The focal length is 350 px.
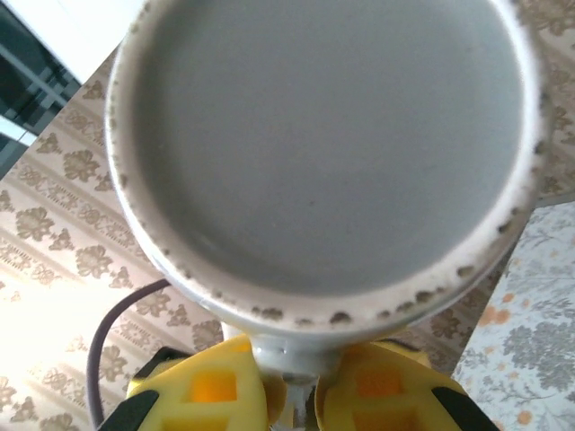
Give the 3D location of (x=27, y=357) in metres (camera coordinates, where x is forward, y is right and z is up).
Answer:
(0.649, -0.492, -0.267)

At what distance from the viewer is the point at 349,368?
0.231 feet

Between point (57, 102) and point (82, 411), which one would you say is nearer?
point (82, 411)

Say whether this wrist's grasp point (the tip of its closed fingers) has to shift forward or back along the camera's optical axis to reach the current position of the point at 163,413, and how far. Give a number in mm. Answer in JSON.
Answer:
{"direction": "back", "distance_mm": 36}

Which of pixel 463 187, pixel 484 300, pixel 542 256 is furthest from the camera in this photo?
pixel 484 300

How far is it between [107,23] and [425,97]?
2.255m

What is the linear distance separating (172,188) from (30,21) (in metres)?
2.664

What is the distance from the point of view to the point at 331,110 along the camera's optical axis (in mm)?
54

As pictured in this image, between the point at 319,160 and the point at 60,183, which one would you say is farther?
the point at 60,183

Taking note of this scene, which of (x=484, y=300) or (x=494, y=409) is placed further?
(x=484, y=300)

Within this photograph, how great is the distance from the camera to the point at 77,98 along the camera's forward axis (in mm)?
710

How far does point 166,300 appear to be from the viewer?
68.5cm

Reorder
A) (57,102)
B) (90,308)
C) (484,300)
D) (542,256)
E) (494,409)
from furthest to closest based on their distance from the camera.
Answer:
(57,102), (484,300), (90,308), (542,256), (494,409)

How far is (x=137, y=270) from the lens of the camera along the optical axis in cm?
69.0

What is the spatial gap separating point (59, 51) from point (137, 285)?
7.222ft

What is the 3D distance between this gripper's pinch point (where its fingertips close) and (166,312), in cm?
65.6

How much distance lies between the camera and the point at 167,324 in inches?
26.78

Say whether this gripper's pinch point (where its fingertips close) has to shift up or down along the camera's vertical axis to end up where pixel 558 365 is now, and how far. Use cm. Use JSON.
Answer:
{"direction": "down", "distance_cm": 17.4}

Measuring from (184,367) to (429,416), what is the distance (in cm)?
4.7

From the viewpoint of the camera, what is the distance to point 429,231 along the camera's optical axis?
0.049 m

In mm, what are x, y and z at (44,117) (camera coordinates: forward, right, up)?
(2574, -1824, 728)

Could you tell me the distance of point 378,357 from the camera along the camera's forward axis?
0.243ft

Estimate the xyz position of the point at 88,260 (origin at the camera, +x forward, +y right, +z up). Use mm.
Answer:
(680, -394, -89)

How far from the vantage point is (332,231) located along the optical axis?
5.1 centimetres

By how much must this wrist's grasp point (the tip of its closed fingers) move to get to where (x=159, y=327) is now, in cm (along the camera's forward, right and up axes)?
(58.5, -25.5, -18.2)

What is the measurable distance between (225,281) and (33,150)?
0.819 meters
